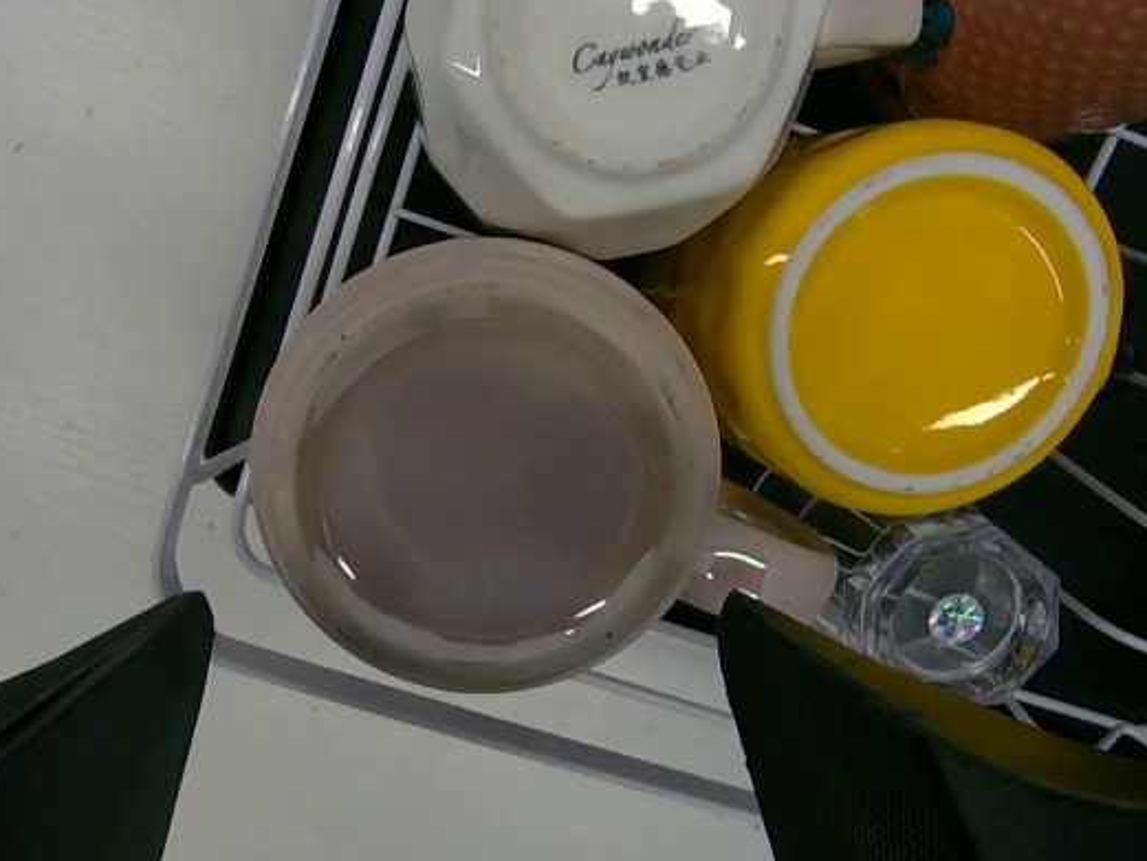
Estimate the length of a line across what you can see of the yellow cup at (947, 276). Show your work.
Physical span ≈ 8.3 cm
Edges: (746, 448), (1071, 171)
Span in pixels = √((1071 − 746)² + (448 − 171)²) = 427 px
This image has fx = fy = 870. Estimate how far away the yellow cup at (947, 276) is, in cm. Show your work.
Depth = focal length × physical span / span in pixels = 870 × 8.3 / 427 = 16.9 cm
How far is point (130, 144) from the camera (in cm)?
29.0
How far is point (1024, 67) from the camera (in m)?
0.183
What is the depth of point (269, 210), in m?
0.296
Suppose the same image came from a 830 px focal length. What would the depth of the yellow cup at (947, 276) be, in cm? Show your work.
Depth = focal length × physical span / span in pixels = 830 × 8.3 / 427 = 16.1 cm
